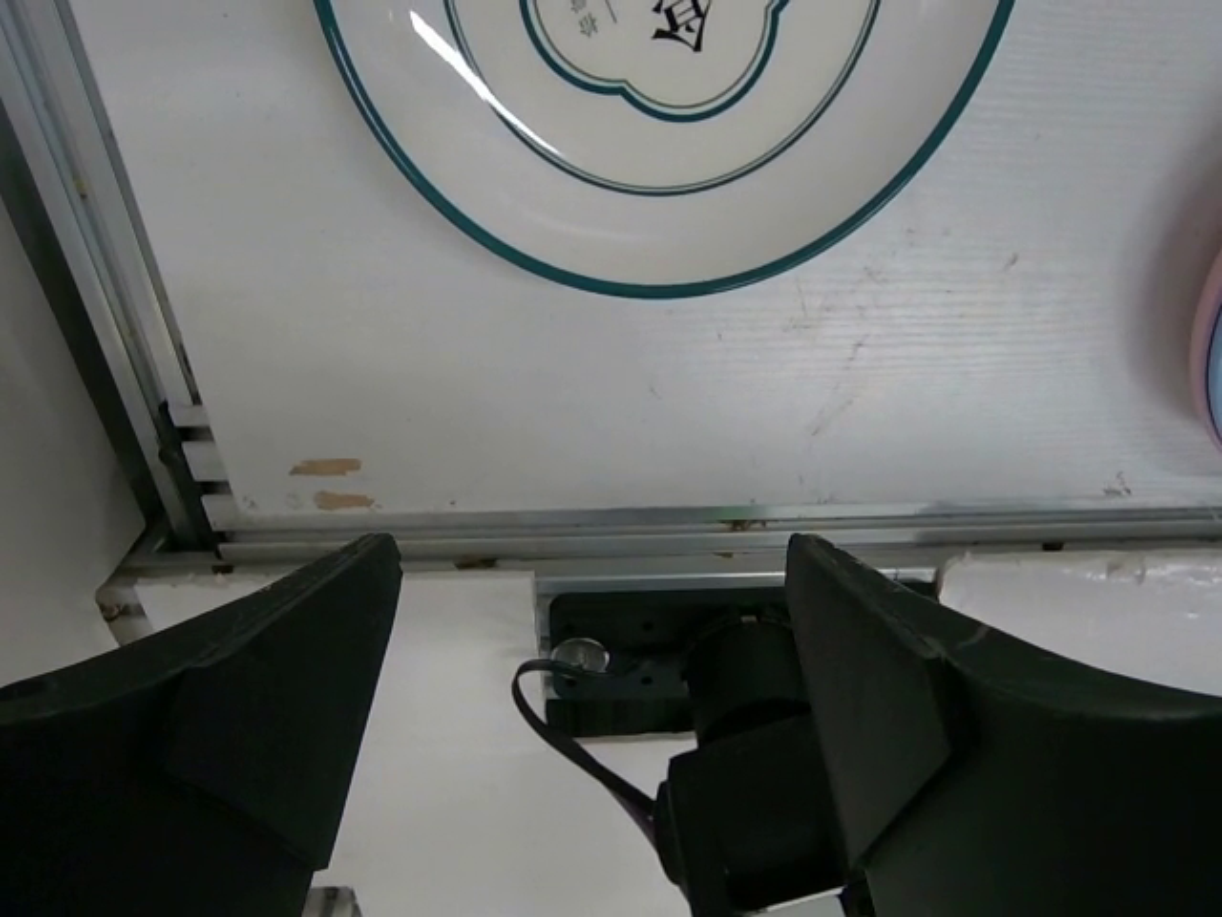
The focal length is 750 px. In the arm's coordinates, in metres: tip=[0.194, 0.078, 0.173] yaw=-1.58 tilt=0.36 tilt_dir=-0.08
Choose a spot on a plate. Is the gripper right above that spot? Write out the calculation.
Plate: pixel (634, 148)
Spot straight below the gripper: (590, 299)
Error right in the picture ≈ 0.016 m
Error up in the picture ≈ 0.056 m
Picture right, in the arm's axes = (cos(yaw), sin(yaw)) = (cos(-1.58), sin(-1.58)) = (-0.009, -1.000)
Picture up, in the arm's axes = (-sin(yaw), cos(yaw)) = (1.000, -0.009)
Move = error right × picture right + error up × picture up = 0.016 × (-0.009, -1.000) + 0.056 × (1.000, -0.009) = (0.056, -0.017) m
Goal = tip + move = (0.194, 0.078) + (0.056, -0.017) = (0.250, 0.061) m
Distance to move = √(0.056² + (-0.017)²) = 0.059 m
Lined up (within 0.02 m)? 0.059 ≥ 0.02, so no
